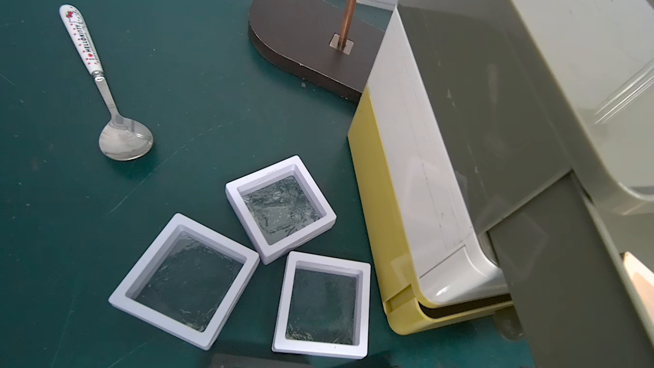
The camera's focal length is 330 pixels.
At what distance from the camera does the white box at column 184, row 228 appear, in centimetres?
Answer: 24.3 cm
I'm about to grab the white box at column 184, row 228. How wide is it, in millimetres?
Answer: 72 mm
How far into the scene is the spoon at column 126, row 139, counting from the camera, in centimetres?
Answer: 25.8 cm
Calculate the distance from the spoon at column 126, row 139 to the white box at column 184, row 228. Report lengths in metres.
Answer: 0.086 m
